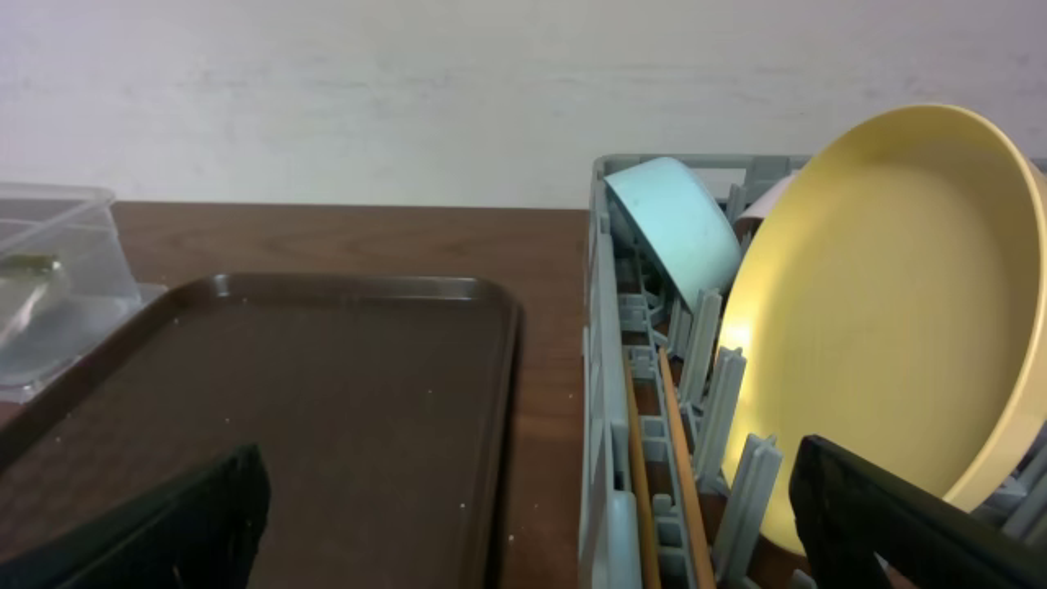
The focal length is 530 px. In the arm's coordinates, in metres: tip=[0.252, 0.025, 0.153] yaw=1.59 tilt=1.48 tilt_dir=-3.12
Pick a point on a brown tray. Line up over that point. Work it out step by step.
Brown tray: at (295, 393)
Where the gripper would land: below the picture
Offset right in the picture: about -0.158 m
Offset up in the picture: about 0.205 m
Picture right, in the arm's axes = (cos(yaw), sin(yaw)) = (cos(1.59), sin(1.59)) = (-0.019, 1.000)
Picture up, in the arm's axes = (-sin(yaw), cos(yaw)) = (-1.000, -0.019)
Move = offset right * picture right + offset up * picture up = -0.158 * (-0.019, 1.000) + 0.205 * (-1.000, -0.019) = (-0.202, -0.162) m
Goal = tip + move = (0.252, 0.025) + (-0.202, -0.162) = (0.050, -0.137) m
Distance to move = sqrt((-0.202)^2 + (-0.162)^2) = 0.259 m
Lined up before moving (within 0.02 m)? 0.259 >= 0.02, so no
